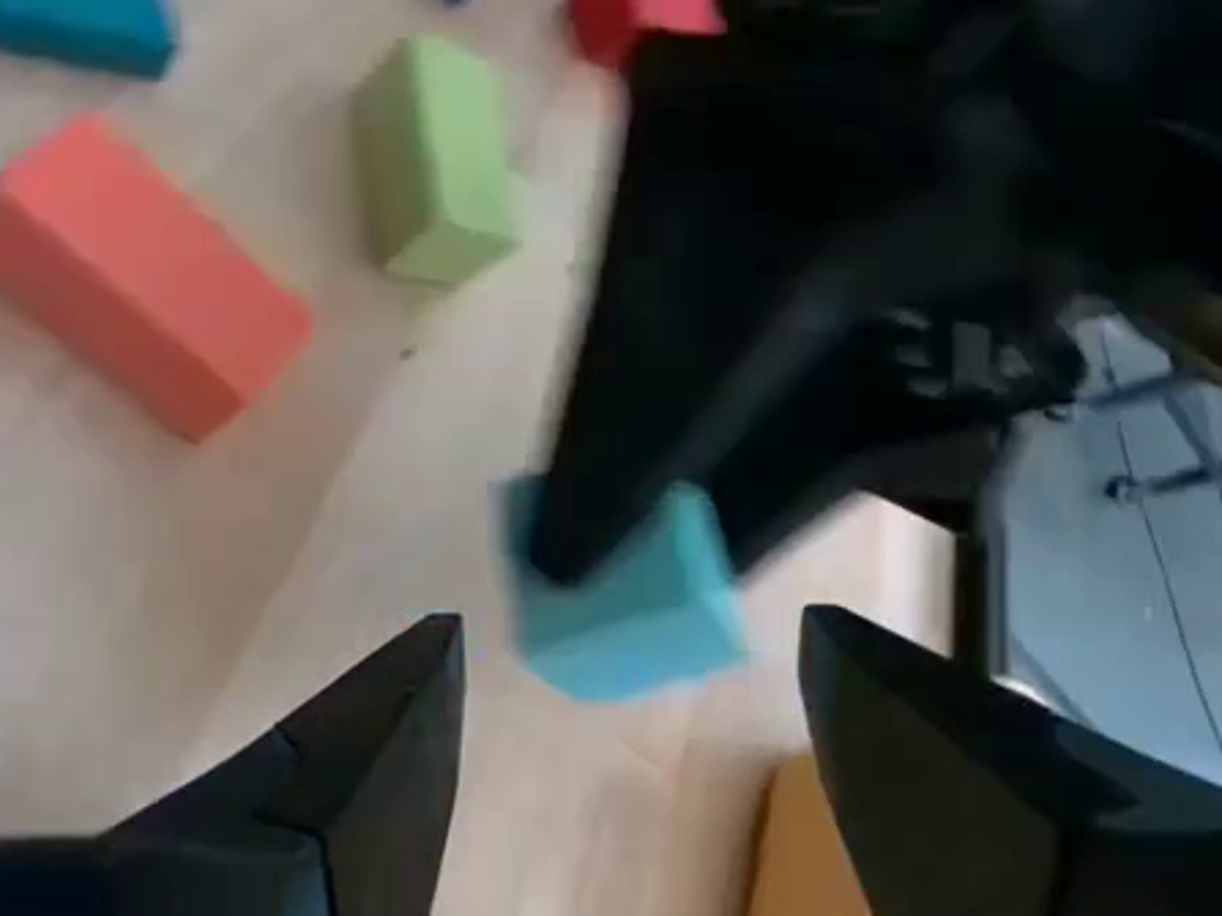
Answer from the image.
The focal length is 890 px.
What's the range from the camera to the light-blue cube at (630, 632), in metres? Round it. 0.13 metres or so.
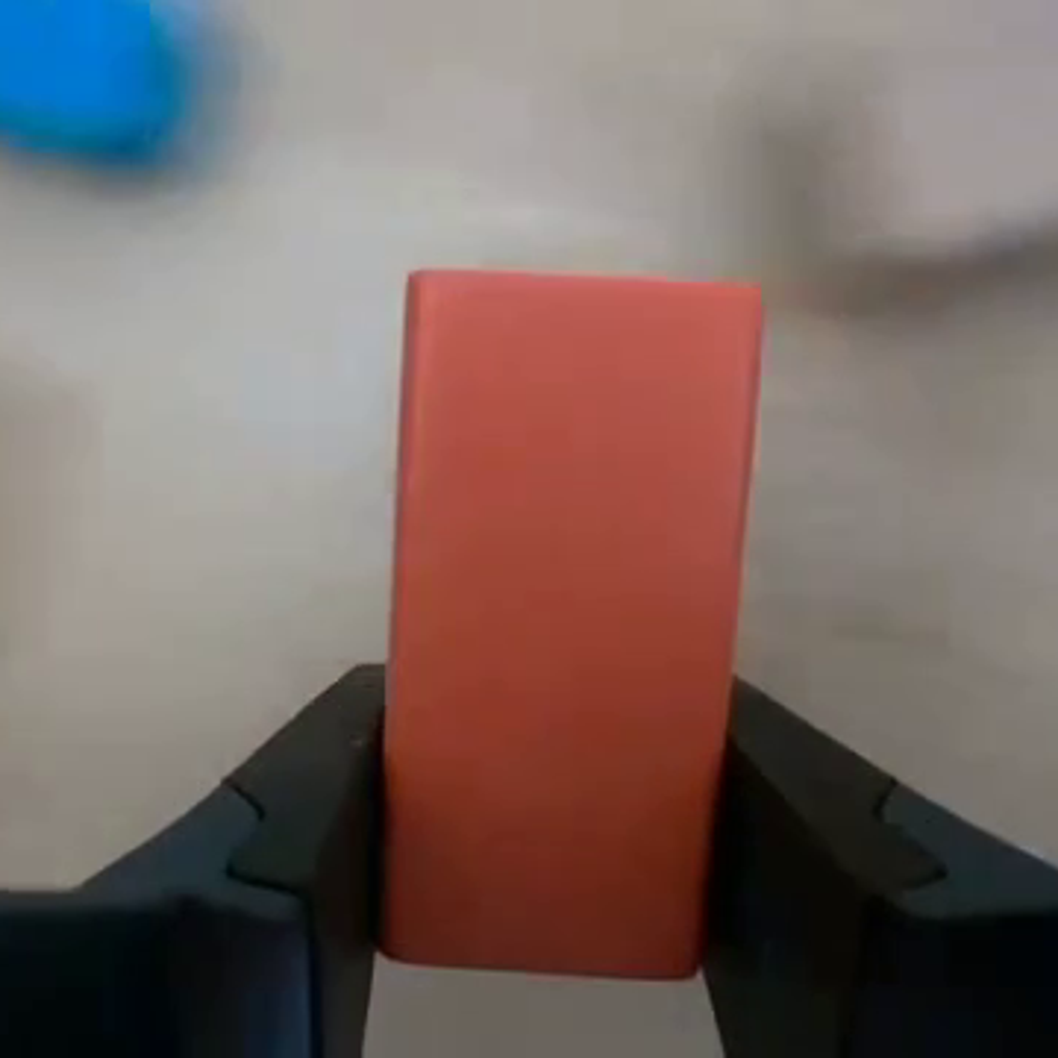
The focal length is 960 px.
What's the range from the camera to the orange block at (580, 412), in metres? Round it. 0.08 metres or so.
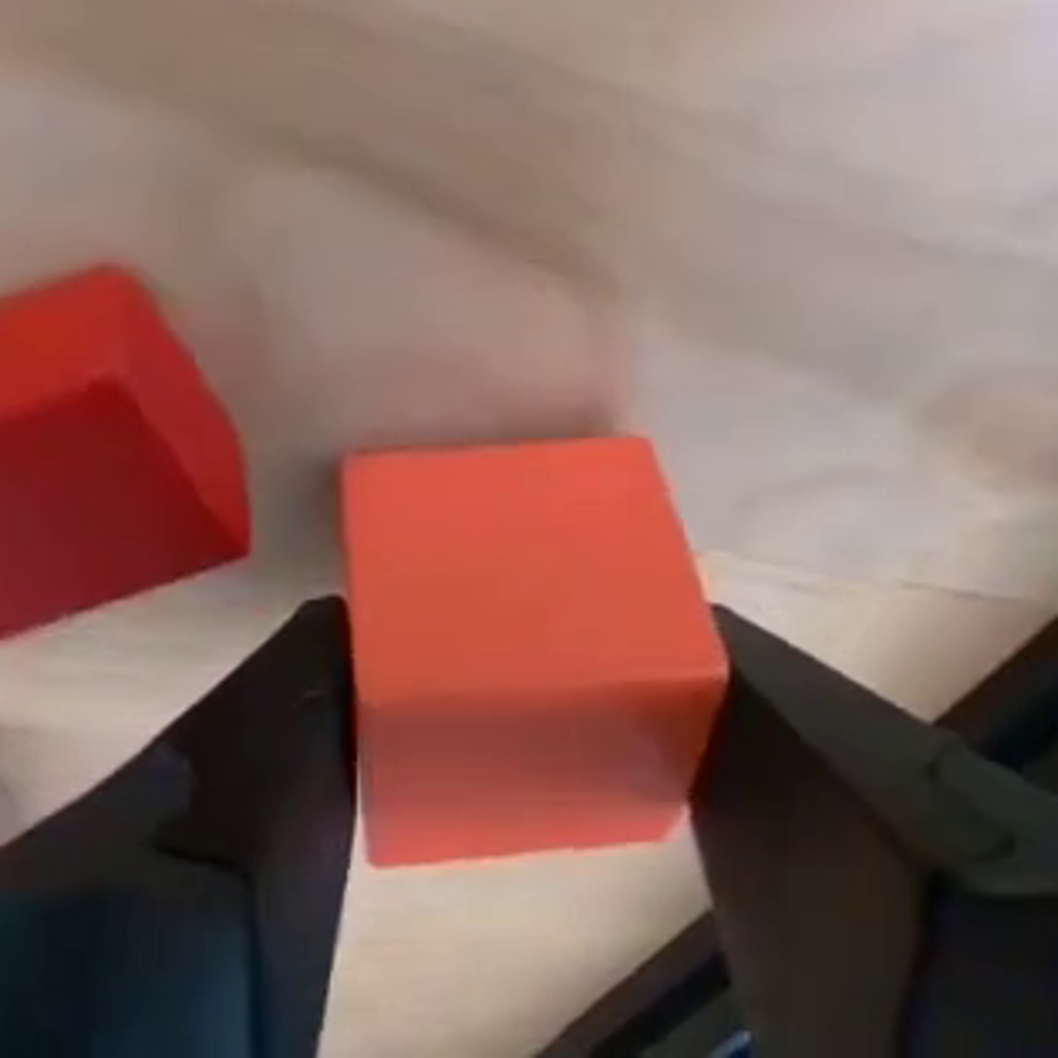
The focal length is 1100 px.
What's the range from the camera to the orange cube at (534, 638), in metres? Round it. 0.09 metres or so.
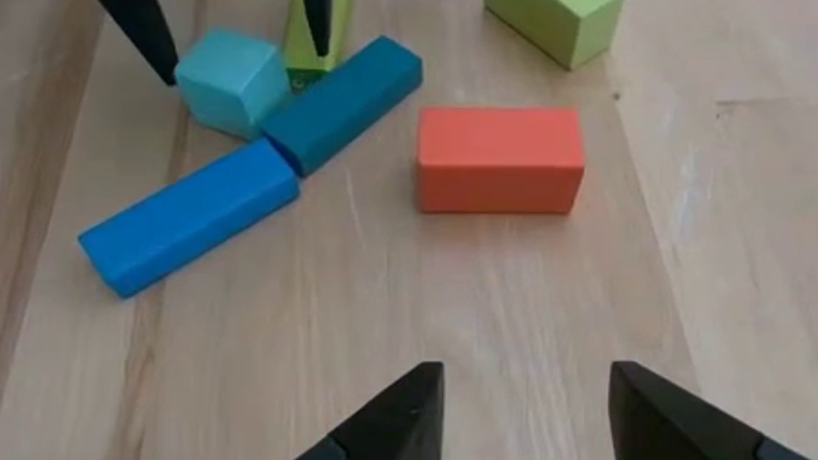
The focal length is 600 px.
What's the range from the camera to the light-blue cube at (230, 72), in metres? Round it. 0.23 metres or so.
